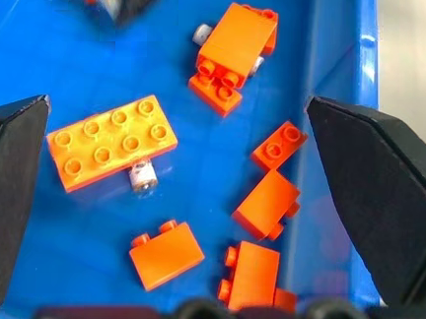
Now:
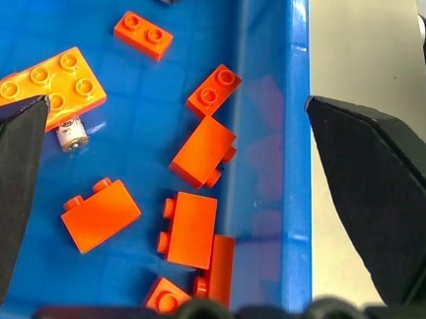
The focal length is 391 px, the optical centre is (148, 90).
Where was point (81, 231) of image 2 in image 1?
[146, 269]
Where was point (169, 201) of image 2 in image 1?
[231, 249]
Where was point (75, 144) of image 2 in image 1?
[145, 185]
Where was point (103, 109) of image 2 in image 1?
[173, 155]
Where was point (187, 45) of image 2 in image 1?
[255, 101]
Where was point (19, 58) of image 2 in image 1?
[100, 103]
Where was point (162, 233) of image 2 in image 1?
[223, 281]
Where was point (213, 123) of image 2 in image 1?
[278, 177]
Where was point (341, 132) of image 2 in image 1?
on the gripper
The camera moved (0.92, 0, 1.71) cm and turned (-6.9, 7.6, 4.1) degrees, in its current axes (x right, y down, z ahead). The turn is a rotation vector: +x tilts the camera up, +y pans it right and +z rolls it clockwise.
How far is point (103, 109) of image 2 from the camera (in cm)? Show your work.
In image 1: (173, 155)
Lens distortion: small
Without the rotation = (173, 155) rotated by (6.9, -7.6, -4.1) degrees = (124, 107)
Parallax in x = 124 - 103 = 21 px
Pixels from centre = 124 - 148 = -24 px
Depth = (focal length × move right - pixels from centre × move ahead) / parallax = (391 × 0.92 - (-24) × 1.71) / 21 = (359.72 - (-41.04)) / 21 = 400.76 / 21 = 19.1 cm
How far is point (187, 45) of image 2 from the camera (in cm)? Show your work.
In image 1: (255, 101)
Lens distortion: small
Without the rotation = (255, 101) rotated by (6.9, -7.6, -4.1) degrees = (200, 48)
Parallax in x = 200 - 187 = 13 px
Pixels from centre = 200 - 148 = 52 px
Depth = (focal length × move right - pixels from centre × move ahead) / parallax = (391 × 0.92 - 52 × 1.71) / 13 = (359.72 - 88.92) / 13 = 270.8 / 13 = 20.8 cm
